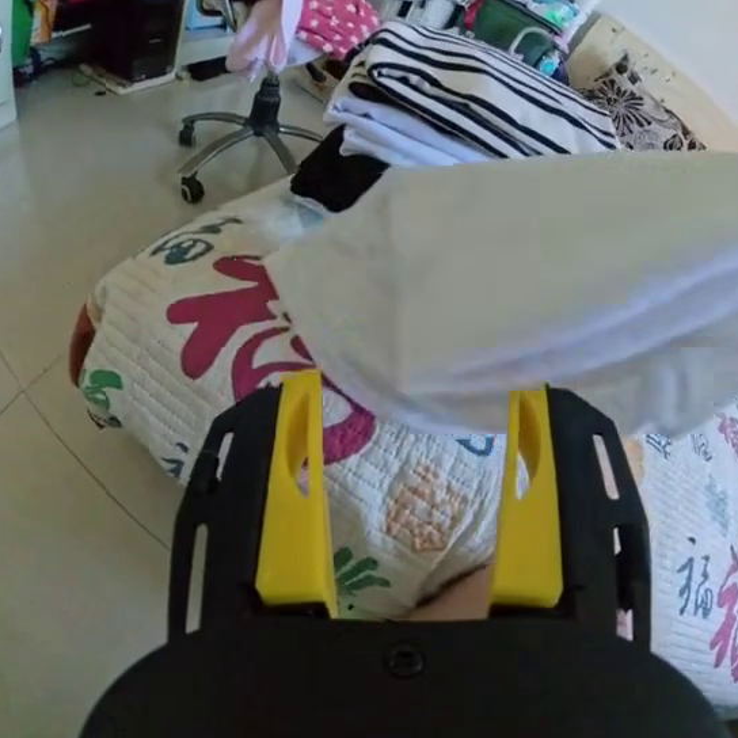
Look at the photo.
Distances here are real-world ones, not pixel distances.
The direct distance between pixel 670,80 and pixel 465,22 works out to 1.26 meters.
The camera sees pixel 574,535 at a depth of 0.07 meters.
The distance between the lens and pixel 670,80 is 1.35 meters.
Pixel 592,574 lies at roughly 0.06 meters from the camera.
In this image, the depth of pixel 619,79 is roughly 1.40 meters.
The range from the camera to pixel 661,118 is 1.39 meters.
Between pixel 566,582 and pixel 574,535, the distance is 0.01 meters.
